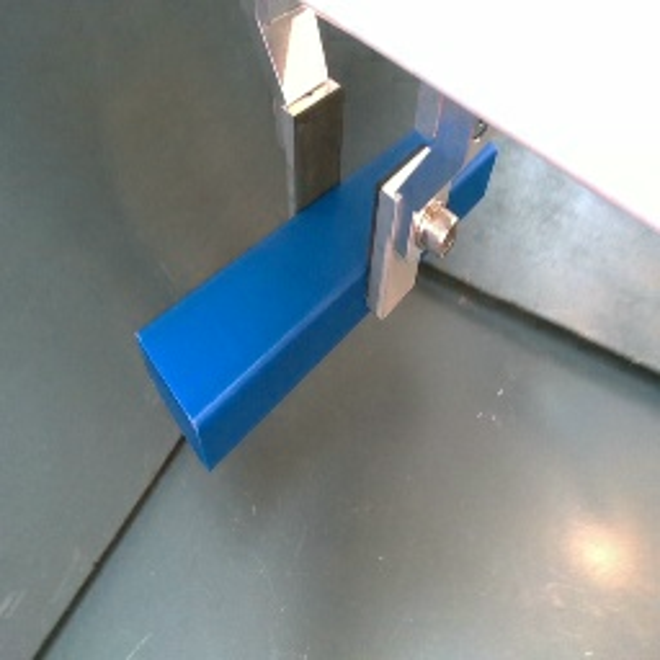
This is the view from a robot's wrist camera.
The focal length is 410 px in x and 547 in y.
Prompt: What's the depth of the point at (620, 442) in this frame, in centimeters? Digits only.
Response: 20.2

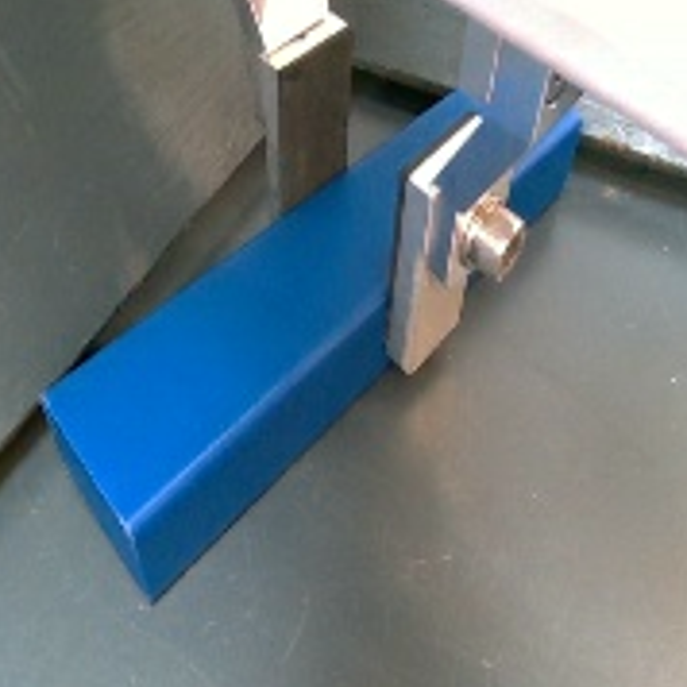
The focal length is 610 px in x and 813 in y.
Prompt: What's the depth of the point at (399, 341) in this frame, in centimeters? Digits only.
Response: 14.7

